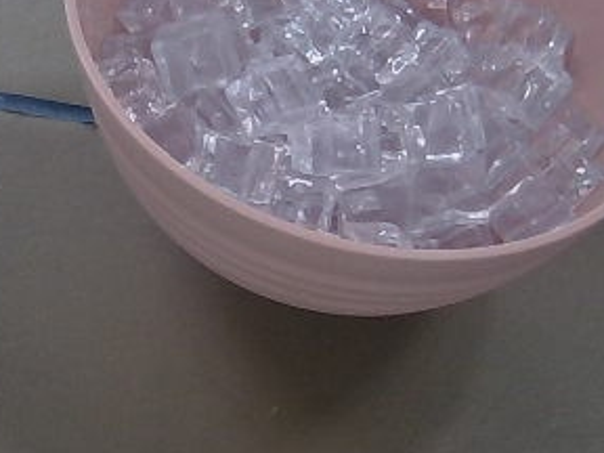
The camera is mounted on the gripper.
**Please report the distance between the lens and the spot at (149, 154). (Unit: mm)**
272 millimeters.

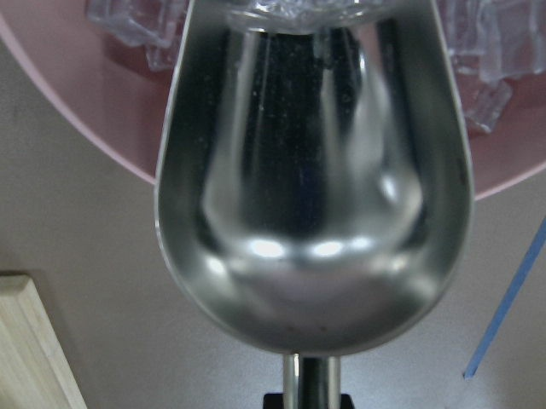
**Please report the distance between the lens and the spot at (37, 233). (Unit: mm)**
249 millimeters.

